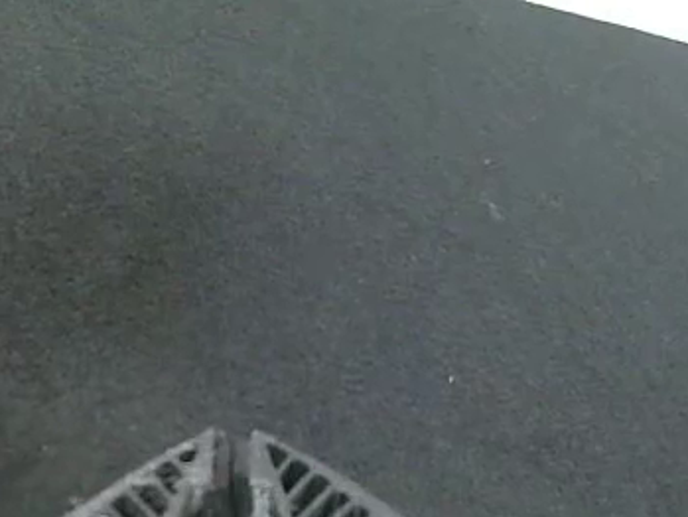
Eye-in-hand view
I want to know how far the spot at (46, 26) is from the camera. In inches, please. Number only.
13.1
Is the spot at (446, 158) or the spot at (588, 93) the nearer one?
spot at (446, 158)
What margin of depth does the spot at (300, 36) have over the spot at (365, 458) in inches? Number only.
5.6
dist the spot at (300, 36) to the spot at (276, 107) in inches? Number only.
2.2
